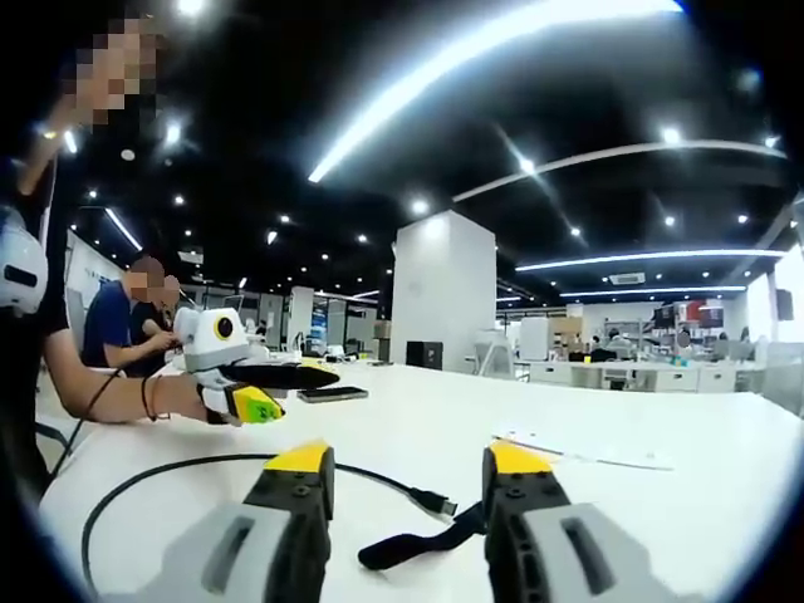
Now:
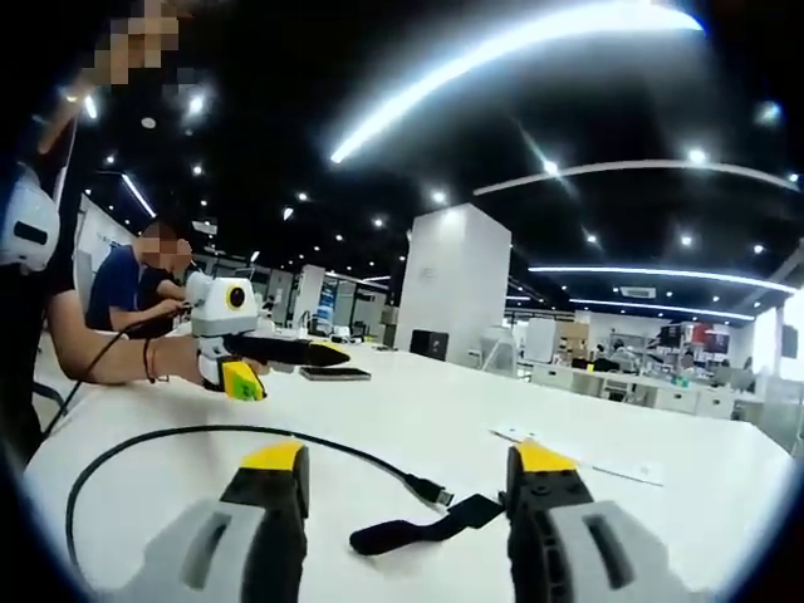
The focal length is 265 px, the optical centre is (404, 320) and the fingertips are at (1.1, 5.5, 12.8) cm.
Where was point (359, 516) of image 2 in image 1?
[367, 533]
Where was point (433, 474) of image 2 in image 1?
[434, 487]
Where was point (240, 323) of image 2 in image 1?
[231, 353]
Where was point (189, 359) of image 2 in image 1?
[189, 394]
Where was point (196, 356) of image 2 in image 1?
[197, 389]
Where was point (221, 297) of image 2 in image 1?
[209, 329]
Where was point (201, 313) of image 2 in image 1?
[192, 347]
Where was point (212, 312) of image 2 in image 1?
[202, 345]
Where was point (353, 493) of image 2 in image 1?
[360, 510]
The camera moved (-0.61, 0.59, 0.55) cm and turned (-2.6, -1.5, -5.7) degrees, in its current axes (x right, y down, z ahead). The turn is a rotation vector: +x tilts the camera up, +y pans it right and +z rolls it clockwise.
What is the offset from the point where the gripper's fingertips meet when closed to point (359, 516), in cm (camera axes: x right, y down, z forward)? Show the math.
Same point in image 1: (367, 533)
Lens distortion: too large to triangulate
Estimated depth: about 15.1 cm
Right of the camera: about -3.2 cm
Down from the camera: about 14.2 cm
From the fingertips = (right, down, depth) - fingertips = (-3.2, 14.2, 15.1) - (1.1, 5.5, 12.8) = (-4.3, 8.7, 2.3) cm
Between the fingers? no
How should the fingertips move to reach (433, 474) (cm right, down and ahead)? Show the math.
Same point in image 1: (434, 487)
Lens distortion: too large to triangulate
Estimated depth: about 23.1 cm
Right of the camera: about 2.9 cm
Down from the camera: about 15.3 cm
From the fingertips = (right, down, depth) - fingertips = (2.9, 15.3, 23.1) - (1.1, 5.5, 12.8) = (1.8, 9.8, 10.3) cm
Between the fingers? no
